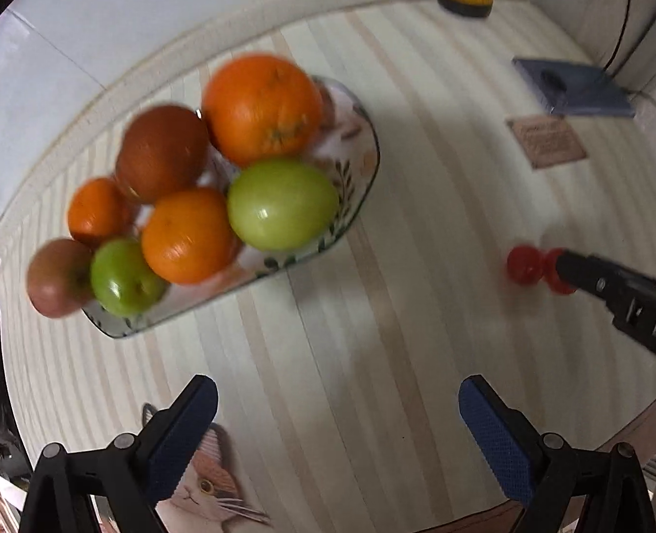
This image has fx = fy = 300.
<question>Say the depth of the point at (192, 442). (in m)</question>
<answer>0.081 m</answer>
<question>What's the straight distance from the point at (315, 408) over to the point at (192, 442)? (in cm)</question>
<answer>10.9 cm</answer>
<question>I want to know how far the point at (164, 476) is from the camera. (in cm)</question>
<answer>6.0 cm</answer>
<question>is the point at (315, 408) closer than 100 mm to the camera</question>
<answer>no</answer>
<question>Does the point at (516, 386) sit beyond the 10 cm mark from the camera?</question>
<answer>yes</answer>
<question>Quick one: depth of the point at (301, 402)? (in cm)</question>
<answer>18.0 cm</answer>
